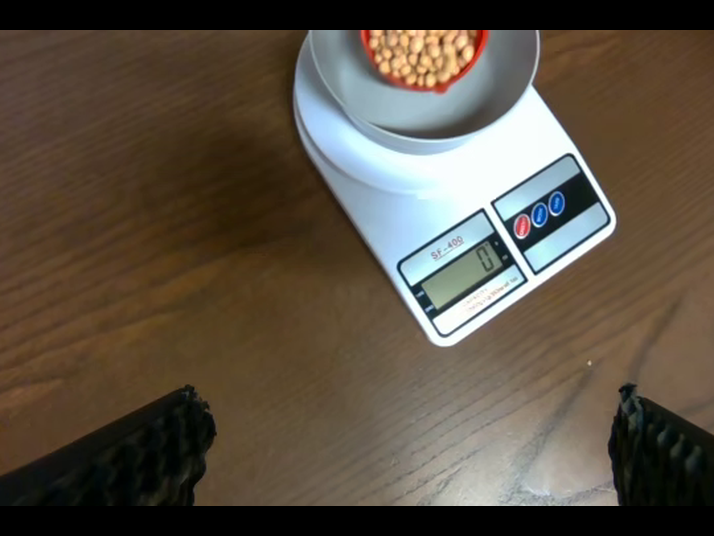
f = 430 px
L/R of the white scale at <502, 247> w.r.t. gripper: right
